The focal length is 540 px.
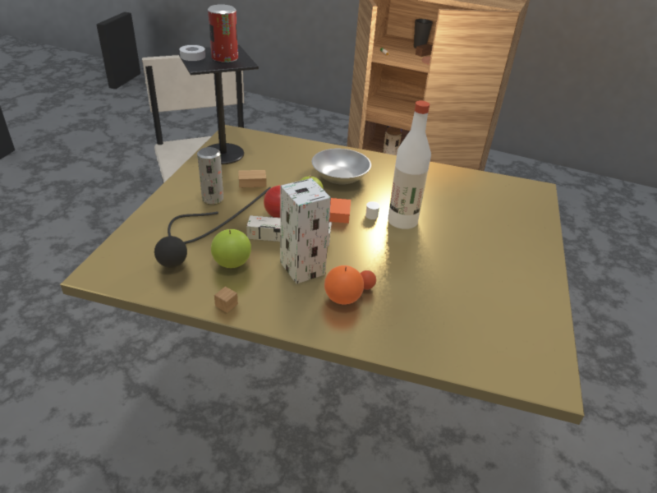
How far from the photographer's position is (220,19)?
126.6 cm

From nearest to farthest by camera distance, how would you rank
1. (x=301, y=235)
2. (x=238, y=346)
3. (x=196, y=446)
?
(x=301, y=235) → (x=196, y=446) → (x=238, y=346)

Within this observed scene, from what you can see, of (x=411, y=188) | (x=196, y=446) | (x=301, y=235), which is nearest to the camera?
(x=301, y=235)

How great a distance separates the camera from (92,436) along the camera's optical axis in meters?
1.796

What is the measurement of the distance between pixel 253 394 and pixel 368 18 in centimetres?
136.8

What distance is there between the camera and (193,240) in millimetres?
1202

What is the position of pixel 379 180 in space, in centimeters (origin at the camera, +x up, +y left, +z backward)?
(18.0, -14.0, -146.6)

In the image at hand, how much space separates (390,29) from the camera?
2257 mm

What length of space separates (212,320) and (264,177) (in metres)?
0.491

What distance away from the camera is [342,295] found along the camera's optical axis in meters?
1.033

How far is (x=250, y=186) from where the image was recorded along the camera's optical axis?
4.593ft

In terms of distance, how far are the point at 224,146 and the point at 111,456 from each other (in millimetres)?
1074

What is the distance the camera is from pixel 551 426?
1929mm

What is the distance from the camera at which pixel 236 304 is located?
105.5cm

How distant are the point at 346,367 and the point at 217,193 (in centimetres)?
103.9

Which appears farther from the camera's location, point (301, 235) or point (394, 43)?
point (394, 43)

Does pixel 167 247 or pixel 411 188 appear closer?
pixel 167 247

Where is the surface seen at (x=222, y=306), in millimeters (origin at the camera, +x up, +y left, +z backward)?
(-115, 205, -1035)

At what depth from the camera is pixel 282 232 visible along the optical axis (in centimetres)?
110.9

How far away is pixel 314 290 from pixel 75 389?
128.8 centimetres

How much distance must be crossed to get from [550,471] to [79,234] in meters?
2.294

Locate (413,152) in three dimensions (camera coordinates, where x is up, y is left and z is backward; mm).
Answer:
(206, -186, -1175)
